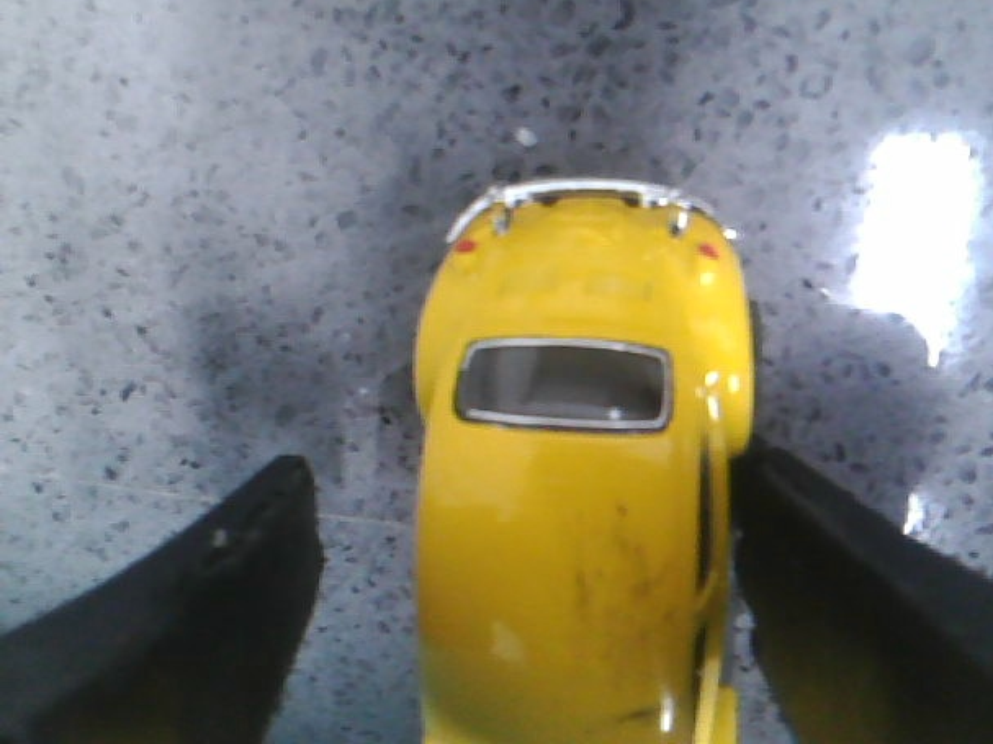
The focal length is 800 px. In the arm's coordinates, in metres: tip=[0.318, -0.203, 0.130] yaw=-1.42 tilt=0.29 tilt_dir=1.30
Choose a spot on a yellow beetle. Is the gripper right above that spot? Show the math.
Yellow beetle: pixel (583, 355)
Going straight down, the gripper lands at: (521, 548)
Error right in the image ≈ 0.010 m
Error up in the image ≈ 0.035 m
Image right, in the arm's axes = (cos(yaw), sin(yaw)) = (cos(-1.42), sin(-1.42)) = (0.150, -0.989)
Image up, in the arm's axes = (-sin(yaw), cos(yaw)) = (0.989, 0.150)
Move = error right × image right + error up × image up = 0.010 × (0.150, -0.989) + 0.035 × (0.989, 0.150) = (0.036, -0.005) m
Goal = tip + move = (0.318, -0.203) + (0.036, -0.005) = (0.354, -0.208) m
Distance to move = √(0.036² + (-0.005)²) = 0.036 m
Lined up (within 0.02 m)? 0.036 ≥ 0.02, so no
